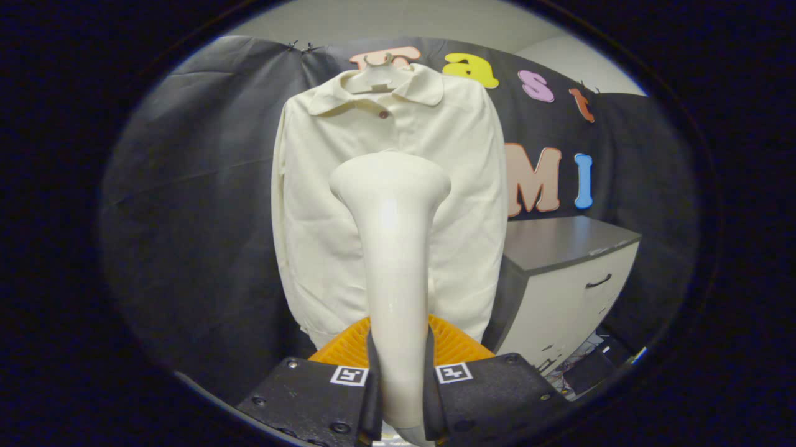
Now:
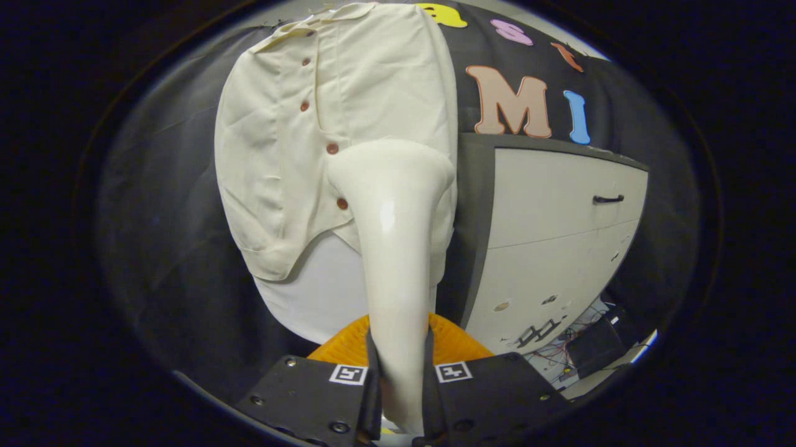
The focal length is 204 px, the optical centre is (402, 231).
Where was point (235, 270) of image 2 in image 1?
[280, 335]
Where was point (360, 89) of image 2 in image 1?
[445, 222]
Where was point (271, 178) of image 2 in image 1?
[354, 287]
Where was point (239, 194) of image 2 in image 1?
[317, 292]
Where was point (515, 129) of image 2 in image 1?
[529, 207]
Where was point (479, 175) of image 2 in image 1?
[518, 291]
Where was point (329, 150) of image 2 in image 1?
hidden
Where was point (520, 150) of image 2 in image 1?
[547, 272]
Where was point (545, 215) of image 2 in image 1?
[554, 304]
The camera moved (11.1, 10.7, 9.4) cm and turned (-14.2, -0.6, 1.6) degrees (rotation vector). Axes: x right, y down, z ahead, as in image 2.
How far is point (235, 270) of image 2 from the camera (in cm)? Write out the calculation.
In image 1: (280, 335)
Lens distortion: too large to triangulate
Estimated depth ≈ 38.0 cm
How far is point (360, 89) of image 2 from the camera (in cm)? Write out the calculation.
In image 1: (445, 222)
Lens distortion: too large to triangulate
Estimated depth ≈ 17.8 cm
